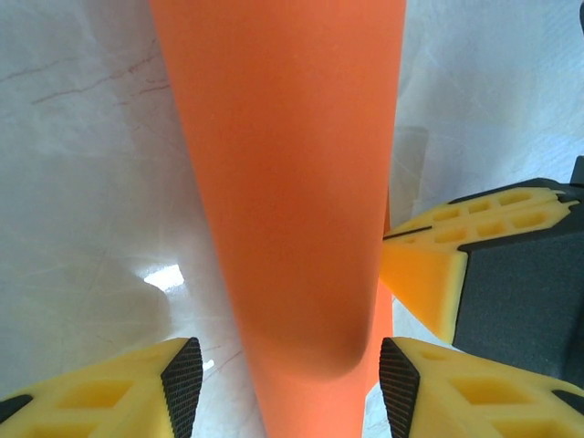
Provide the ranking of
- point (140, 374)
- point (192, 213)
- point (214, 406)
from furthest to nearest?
point (214, 406), point (192, 213), point (140, 374)

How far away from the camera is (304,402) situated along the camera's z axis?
0.111m

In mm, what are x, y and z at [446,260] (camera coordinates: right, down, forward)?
(49, 12, 110)

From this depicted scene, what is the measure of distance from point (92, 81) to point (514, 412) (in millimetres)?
95

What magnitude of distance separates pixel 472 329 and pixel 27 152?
128 mm

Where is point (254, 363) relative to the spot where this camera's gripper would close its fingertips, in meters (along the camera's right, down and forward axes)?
(-0.011, 0.009, 0.017)

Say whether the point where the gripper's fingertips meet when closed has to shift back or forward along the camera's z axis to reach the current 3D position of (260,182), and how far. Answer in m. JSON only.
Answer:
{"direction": "back", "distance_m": 0.018}

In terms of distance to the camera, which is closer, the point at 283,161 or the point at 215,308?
the point at 283,161

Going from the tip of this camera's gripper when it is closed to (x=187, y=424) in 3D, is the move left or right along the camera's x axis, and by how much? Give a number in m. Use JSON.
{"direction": "left", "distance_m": 0.024}

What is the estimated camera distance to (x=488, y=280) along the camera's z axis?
0.350 ft

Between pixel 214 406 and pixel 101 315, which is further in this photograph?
pixel 214 406

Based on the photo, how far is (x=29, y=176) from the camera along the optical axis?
6.8cm

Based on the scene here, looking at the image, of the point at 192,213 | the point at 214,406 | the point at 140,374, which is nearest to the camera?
the point at 140,374

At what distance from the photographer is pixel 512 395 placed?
0.063 metres

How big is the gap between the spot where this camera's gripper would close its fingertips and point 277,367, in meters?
0.014

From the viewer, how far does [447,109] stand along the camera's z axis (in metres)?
0.144

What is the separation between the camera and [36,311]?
7.6 cm

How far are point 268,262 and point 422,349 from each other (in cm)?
4.0

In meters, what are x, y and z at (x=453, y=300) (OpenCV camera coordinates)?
(0.053, 0.025, 0.113)

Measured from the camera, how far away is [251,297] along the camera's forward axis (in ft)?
0.302

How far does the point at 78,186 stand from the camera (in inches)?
2.88

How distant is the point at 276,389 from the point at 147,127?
3.29 inches

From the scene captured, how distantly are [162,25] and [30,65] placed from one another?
0.079ft

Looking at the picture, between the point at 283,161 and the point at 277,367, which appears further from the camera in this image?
the point at 277,367

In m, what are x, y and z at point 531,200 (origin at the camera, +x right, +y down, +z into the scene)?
(0.085, -0.007, 0.124)

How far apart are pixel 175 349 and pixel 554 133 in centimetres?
25.5

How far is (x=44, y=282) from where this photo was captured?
75 mm
